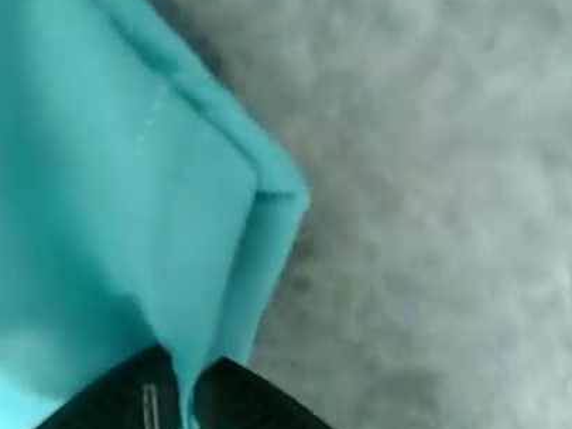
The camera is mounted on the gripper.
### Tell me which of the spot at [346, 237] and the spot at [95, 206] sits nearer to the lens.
The spot at [95, 206] is in front.

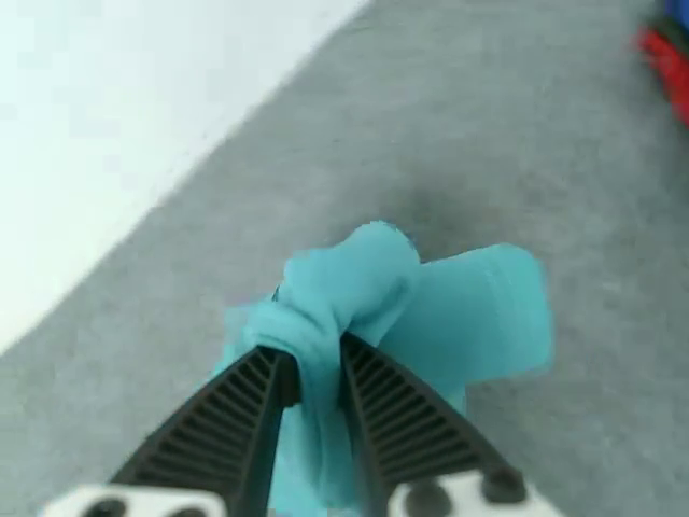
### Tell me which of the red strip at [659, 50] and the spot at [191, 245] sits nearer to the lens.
The red strip at [659, 50] is in front.

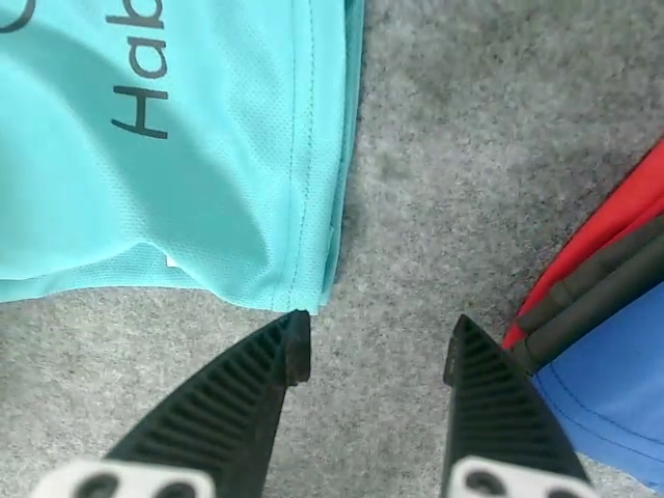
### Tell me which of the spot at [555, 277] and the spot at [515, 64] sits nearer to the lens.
The spot at [515, 64] is in front.

